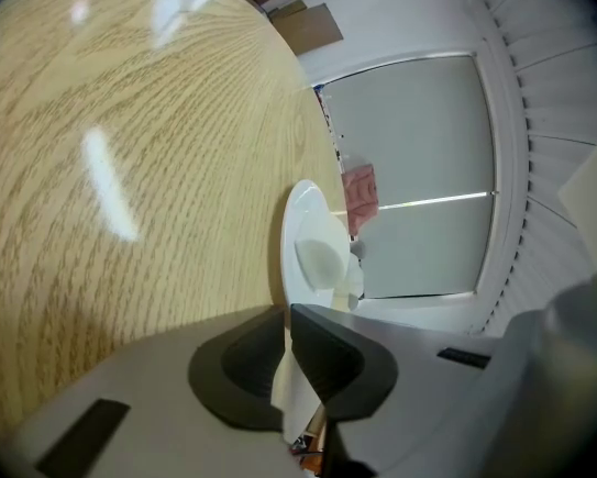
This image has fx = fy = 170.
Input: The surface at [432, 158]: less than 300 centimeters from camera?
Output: yes
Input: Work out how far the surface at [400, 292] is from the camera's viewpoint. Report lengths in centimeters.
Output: 245.9 centimeters
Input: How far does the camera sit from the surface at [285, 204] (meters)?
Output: 0.141 meters
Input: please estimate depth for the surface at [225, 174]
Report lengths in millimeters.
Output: 78 millimeters
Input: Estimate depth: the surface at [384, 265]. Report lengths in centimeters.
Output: 233.5 centimeters
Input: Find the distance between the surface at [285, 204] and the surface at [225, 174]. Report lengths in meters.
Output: 0.068 meters
